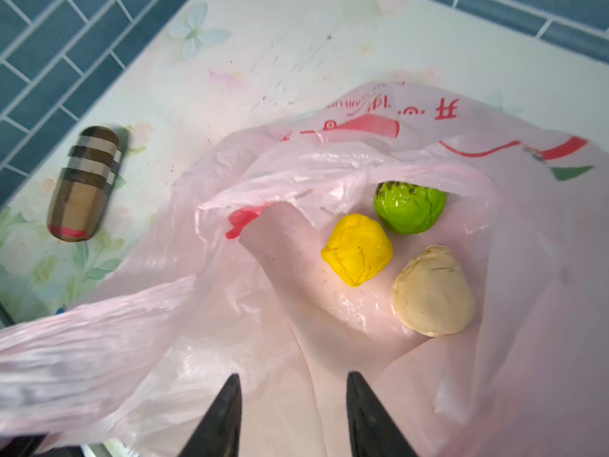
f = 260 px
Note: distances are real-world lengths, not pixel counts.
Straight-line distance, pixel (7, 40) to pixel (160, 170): 25.6 cm.
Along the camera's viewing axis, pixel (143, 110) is 42.1 cm out.
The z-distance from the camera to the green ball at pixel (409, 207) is 25.2 cm.
